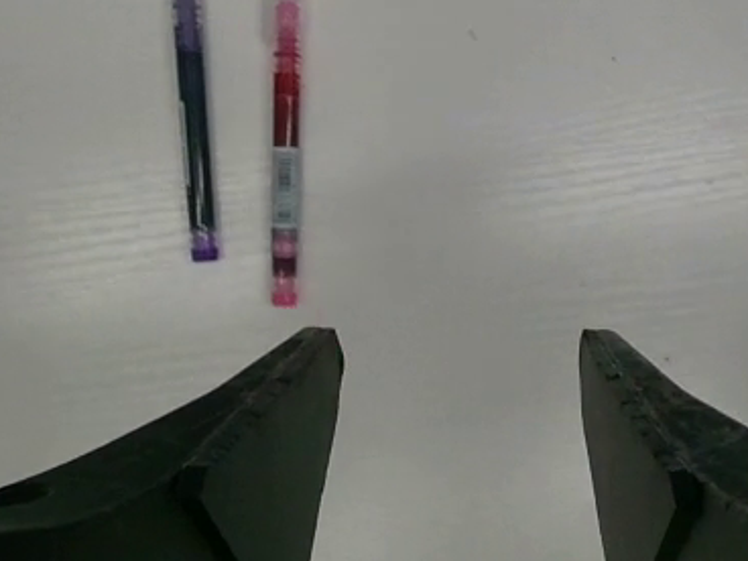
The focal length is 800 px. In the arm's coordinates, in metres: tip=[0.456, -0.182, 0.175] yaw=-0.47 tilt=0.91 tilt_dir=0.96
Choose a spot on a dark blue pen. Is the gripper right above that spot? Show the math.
Dark blue pen: pixel (192, 92)
Where the gripper would land: (402, 300)
Gap right in the picture ~ -0.075 m
Gap up in the picture ~ 0.076 m
Picture right, in the arm's axes = (cos(yaw), sin(yaw)) = (cos(-0.47), sin(-0.47)) = (0.892, -0.453)
Picture up, in the arm's axes = (-sin(yaw), cos(yaw)) = (0.453, 0.892)
Move = gap right * picture right + gap up * picture up = -0.075 * (0.892, -0.453) + 0.076 * (0.453, 0.892) = (-0.032, 0.102) m
New position = tip + move = (0.456, -0.182) + (-0.032, 0.102) = (0.424, -0.080) m
Length of the move = sqrt((-0.032)**2 + 0.102**2) = 0.107 m
Lined up (within 0.02 m)? 0.107 >= 0.02, so no
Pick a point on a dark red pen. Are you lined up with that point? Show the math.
Dark red pen: pixel (285, 122)
Where the gripper would land: (402, 300)
Gap right in the picture ~ -0.042 m
Gap up in the picture ~ 0.066 m
Picture right, in the arm's axes = (cos(yaw), sin(yaw)) = (cos(-0.47), sin(-0.47)) = (0.892, -0.453)
Picture up, in the arm's axes = (-sin(yaw), cos(yaw)) = (0.453, 0.892)
Move = gap right * picture right + gap up * picture up = -0.042 * (0.892, -0.453) + 0.066 * (0.453, 0.892) = (-0.008, 0.078) m
New position = tip + move = (0.456, -0.182) + (-0.008, 0.078) = (0.448, -0.104) m
Length of the move = sqrt((-0.008)**2 + 0.078**2) = 0.078 m
Lined up (within 0.02 m)? 0.078 >= 0.02, so no
